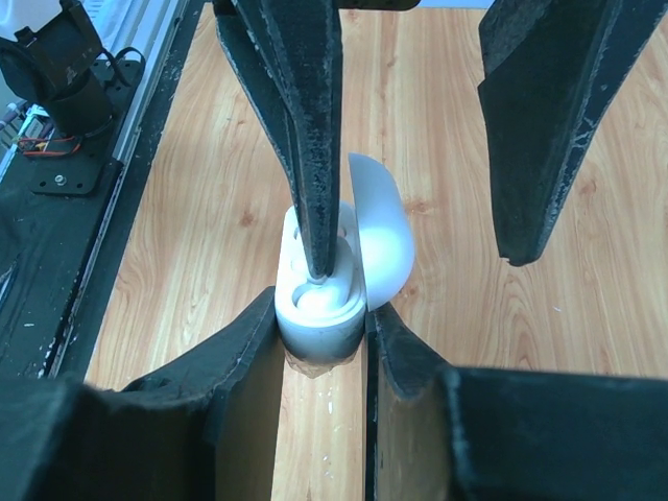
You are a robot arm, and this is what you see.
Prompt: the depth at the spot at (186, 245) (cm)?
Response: It's 43.9 cm away.

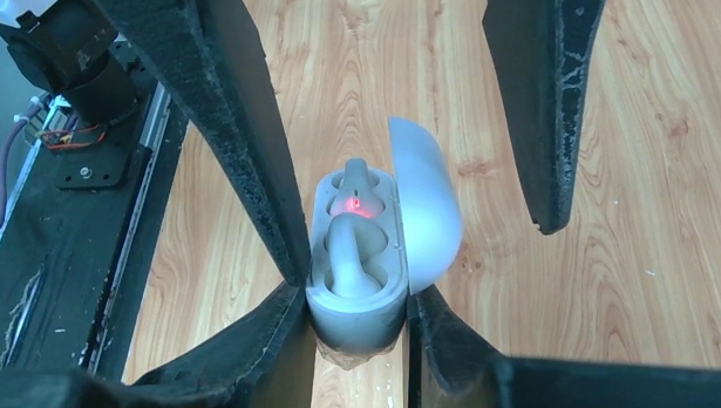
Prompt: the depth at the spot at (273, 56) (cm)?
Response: It's 55.5 cm away.

